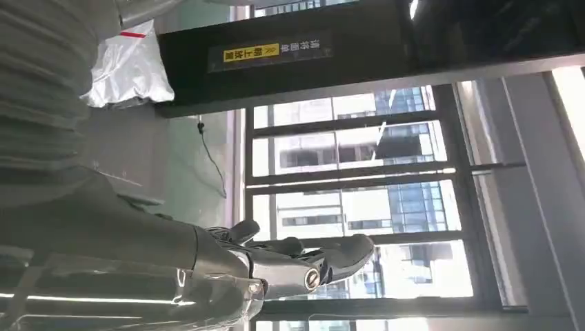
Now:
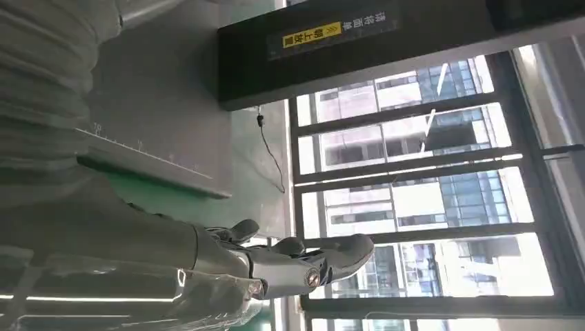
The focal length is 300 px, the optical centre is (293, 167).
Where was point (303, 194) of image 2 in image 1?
[255, 196]
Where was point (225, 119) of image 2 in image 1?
[162, 127]
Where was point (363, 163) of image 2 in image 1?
[317, 167]
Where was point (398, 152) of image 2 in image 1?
[351, 158]
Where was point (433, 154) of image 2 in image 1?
[383, 163]
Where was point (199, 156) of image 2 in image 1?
[128, 164]
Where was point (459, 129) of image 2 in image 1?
[408, 141]
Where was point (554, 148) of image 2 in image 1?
[482, 165]
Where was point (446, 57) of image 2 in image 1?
[374, 87]
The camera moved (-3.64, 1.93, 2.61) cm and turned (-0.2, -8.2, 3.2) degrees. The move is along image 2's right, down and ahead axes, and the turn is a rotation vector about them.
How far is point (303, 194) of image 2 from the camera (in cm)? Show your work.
Same point in image 1: (255, 196)
Lens distortion: small
Without the rotation = (255, 196) rotated by (0.2, 8.2, -3.2) degrees = (300, 196)
Parallax in x = 300 − 303 = -3 px, too small to triangulate
Estimated depth ≈ 321.9 cm
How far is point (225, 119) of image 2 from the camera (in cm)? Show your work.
Same point in image 1: (162, 127)
Lens distortion: small
Without the rotation = (162, 127) rotated by (0.2, 8.2, -3.2) degrees = (208, 134)
Parallax in x = 208 − 225 = -17 px
Pixels from centre = 208 − 293 = -85 px
Depth = (focal length × move right − pixels from centre × move ahead) / parallax = (300 × (-3.64) − (-85) × 2.61) / (-17) = (-1092 − (-221.85)) / (-17) = -870.15 / (-17) = 51.2 cm
